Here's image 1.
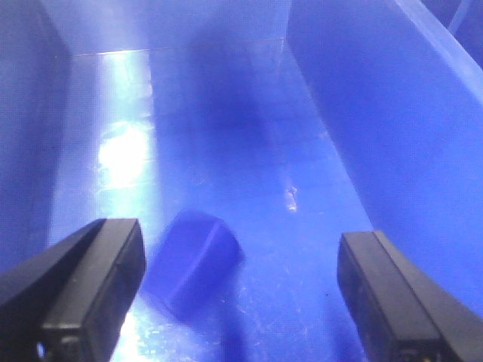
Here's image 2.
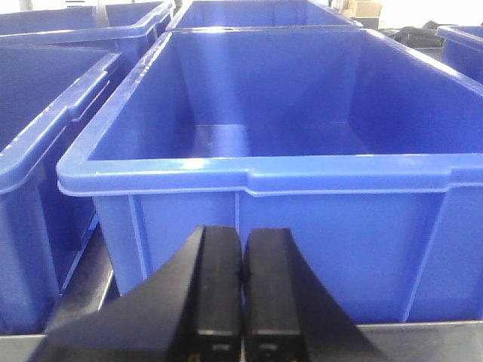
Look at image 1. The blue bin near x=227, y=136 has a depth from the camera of 16.0 inches.
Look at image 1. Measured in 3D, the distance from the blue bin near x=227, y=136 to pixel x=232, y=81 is 3.6 inches.
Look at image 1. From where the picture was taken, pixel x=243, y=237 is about 12.8 inches away.
